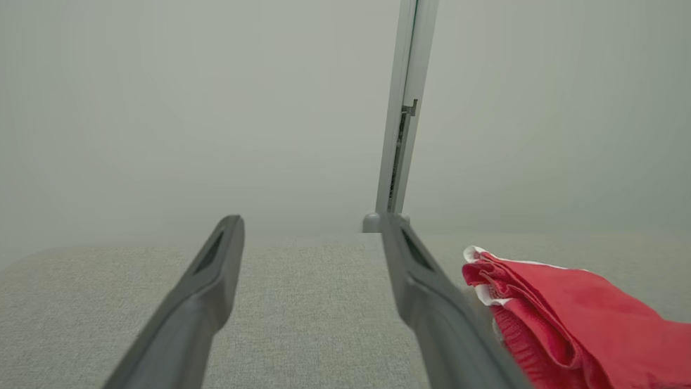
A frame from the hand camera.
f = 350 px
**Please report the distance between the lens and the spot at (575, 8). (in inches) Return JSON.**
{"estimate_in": 29.2}

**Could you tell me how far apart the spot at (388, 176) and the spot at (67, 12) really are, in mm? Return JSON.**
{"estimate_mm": 708}

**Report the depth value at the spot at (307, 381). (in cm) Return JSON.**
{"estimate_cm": 24.2}

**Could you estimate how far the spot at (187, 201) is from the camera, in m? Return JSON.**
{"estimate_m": 0.757}

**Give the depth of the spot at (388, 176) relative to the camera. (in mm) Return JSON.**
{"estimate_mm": 806}

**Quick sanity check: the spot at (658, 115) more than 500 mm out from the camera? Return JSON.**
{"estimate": true}

